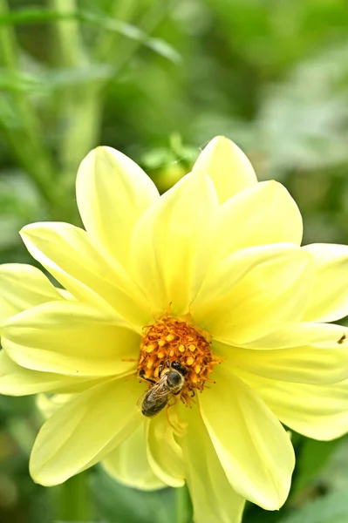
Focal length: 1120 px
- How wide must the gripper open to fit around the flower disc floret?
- 1.8 centimetres
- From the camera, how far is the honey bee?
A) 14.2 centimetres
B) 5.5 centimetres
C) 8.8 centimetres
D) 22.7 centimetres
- D
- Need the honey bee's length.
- 1.3 centimetres
